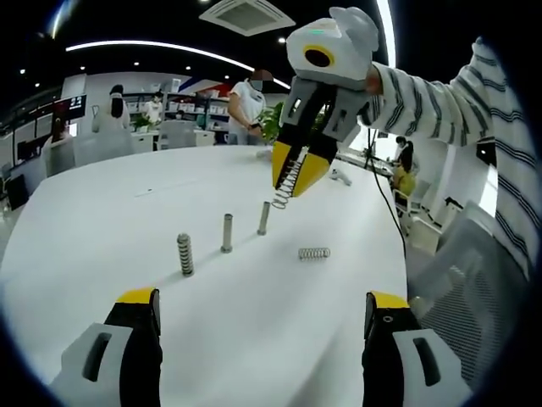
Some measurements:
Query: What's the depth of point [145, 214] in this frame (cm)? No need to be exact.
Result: The camera is 29 cm from point [145, 214].
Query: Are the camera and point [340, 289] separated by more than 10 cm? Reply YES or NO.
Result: YES.
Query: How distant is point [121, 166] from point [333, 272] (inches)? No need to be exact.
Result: I'd say 32 in.
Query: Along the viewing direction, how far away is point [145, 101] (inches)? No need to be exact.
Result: 142 in, roughly.
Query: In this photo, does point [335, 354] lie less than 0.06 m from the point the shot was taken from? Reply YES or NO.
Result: NO.
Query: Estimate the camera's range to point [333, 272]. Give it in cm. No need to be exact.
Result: Depth: 25 cm.
